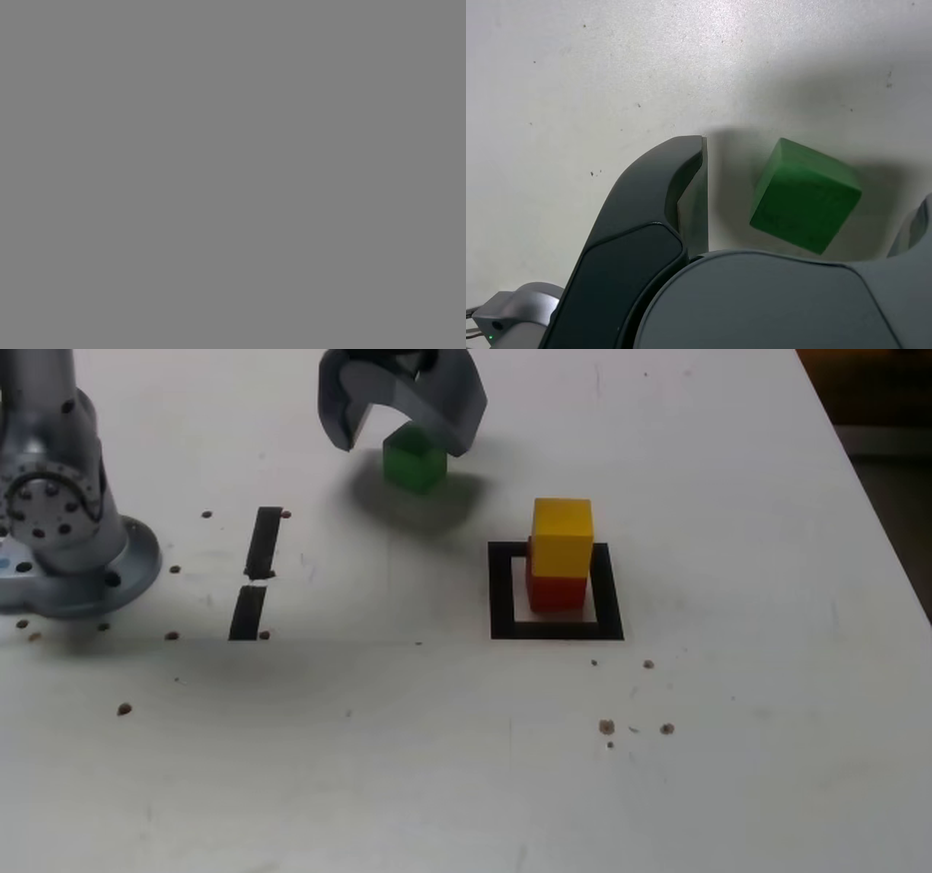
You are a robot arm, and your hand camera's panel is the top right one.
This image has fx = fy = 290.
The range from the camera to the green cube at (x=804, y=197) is five inches.
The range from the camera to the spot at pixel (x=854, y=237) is seven inches.
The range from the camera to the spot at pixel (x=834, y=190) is five inches.
